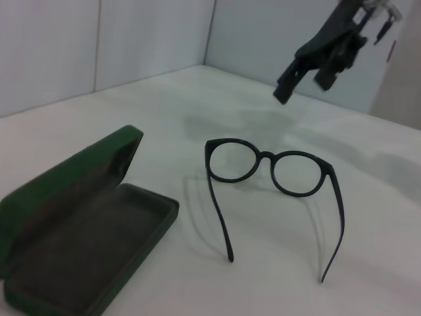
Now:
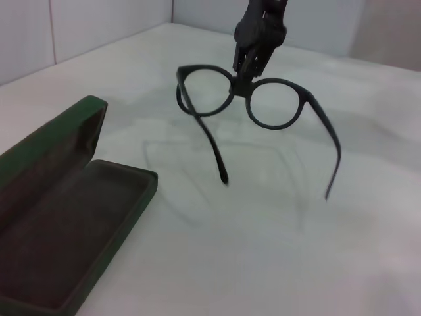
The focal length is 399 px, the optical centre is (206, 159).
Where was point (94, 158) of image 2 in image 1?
[123, 181]
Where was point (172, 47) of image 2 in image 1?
[202, 87]
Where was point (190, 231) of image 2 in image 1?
[204, 261]
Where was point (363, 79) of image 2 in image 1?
[382, 137]
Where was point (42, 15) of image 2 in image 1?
[90, 48]
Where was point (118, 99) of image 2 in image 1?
[148, 130]
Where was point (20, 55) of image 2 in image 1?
[65, 81]
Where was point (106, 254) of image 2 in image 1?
[126, 271]
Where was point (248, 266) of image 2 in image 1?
[256, 301]
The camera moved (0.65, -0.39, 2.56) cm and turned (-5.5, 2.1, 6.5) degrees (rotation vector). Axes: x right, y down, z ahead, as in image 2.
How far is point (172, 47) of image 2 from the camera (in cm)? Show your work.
Same point in image 1: (202, 87)
Lens distortion: small
With the camera's turn undone = (202, 87) rotated by (5.5, -2.1, -6.5) degrees = (177, 48)
Parallax in x = 177 - 172 = 5 px, too small to triangulate
Depth by eye ≈ 74.8 cm
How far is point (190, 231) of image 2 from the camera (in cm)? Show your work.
Same point in image 1: (204, 261)
Lens distortion: small
With the camera's turn undone = (204, 261) rotated by (5.5, -2.1, -6.5) degrees = (199, 222)
Parallax in x = 199 - 190 = 9 px, too small to triangulate
Depth by eye ≈ 32.2 cm
